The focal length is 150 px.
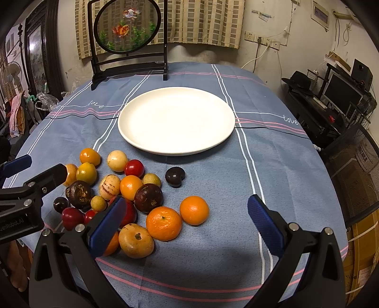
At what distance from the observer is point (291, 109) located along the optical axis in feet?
3.834

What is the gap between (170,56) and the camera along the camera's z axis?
40.12 inches

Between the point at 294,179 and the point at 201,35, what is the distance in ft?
3.748

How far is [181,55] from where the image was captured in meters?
1.015

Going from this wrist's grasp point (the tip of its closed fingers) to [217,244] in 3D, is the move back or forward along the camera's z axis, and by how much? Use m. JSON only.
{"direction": "forward", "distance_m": 0.033}

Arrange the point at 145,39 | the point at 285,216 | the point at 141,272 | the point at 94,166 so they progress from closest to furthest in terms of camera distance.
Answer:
the point at 141,272 < the point at 285,216 < the point at 94,166 < the point at 145,39

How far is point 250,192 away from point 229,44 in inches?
43.63

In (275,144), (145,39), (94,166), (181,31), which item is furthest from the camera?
(181,31)

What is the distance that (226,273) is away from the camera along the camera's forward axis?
13.3 centimetres

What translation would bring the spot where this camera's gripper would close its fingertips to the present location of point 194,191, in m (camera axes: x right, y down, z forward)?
(0.009, 0.019, 0.086)

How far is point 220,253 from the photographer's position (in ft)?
0.503

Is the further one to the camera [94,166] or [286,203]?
[94,166]

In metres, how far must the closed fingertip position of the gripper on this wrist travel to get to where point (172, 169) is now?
0.094

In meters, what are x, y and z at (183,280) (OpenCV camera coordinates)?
(-0.006, 0.149, 0.126)

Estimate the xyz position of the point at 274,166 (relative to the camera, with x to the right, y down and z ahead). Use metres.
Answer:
(0.168, 0.022, 0.245)

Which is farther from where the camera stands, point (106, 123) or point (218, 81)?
point (218, 81)

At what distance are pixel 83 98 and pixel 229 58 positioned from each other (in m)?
1.118

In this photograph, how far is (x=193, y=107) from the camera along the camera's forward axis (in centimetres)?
36.5

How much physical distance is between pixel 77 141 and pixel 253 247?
0.414m

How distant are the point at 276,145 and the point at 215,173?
168mm

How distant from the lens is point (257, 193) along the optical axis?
0.688 ft

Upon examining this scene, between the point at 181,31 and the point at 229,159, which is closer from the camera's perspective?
the point at 229,159

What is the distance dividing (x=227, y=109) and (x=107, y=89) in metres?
0.458

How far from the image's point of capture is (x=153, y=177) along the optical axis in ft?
0.673

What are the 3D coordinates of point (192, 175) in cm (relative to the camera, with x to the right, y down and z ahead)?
(0.8, 3.2, 23.4)

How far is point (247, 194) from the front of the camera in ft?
0.691

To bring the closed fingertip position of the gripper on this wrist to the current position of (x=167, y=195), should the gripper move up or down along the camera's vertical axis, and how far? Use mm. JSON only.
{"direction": "down", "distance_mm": 23}
